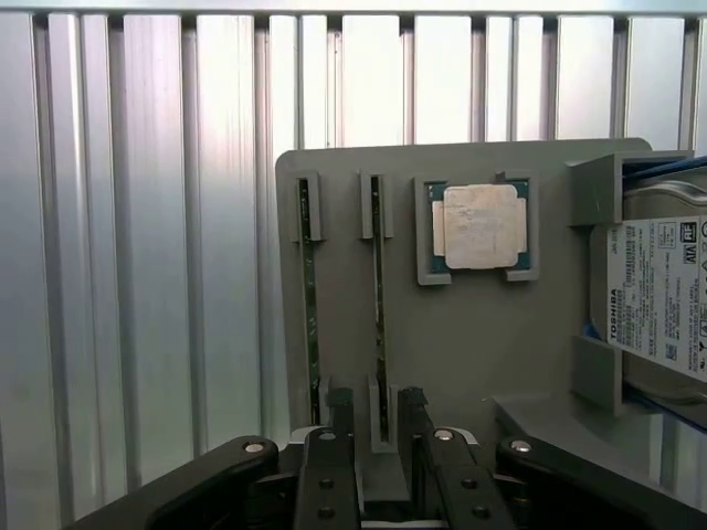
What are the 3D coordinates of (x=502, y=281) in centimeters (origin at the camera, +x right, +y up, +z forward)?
(8.2, -0.6, 23.9)

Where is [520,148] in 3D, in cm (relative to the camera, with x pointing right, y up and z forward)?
(9.2, 6.7, 23.7)

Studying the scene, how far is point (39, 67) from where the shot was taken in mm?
238

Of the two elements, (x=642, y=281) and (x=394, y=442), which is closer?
(x=642, y=281)

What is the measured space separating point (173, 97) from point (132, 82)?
0.025 meters

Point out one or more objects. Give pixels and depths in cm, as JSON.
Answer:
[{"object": "grey holder", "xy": [475, 343], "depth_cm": 24.1}, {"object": "square processor chip", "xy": [481, 226], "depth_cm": 22.4}, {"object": "ram", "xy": [378, 299], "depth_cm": 22.7}, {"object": "hard drive", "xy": [663, 299], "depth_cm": 17.9}]

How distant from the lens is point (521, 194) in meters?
0.226

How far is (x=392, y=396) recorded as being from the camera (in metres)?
0.227

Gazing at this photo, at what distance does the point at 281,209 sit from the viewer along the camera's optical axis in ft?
0.779

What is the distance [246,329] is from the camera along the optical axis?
0.247 m

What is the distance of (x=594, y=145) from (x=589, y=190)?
0.036 meters

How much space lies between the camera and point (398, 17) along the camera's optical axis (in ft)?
0.781

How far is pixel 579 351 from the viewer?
23.7cm

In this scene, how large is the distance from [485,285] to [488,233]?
3.1 cm

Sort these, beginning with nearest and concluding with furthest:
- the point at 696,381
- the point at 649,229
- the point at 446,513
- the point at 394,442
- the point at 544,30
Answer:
the point at 446,513 < the point at 696,381 < the point at 649,229 < the point at 394,442 < the point at 544,30

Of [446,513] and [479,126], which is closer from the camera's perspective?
[446,513]

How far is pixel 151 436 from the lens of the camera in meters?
0.250

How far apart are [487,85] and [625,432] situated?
0.214 meters
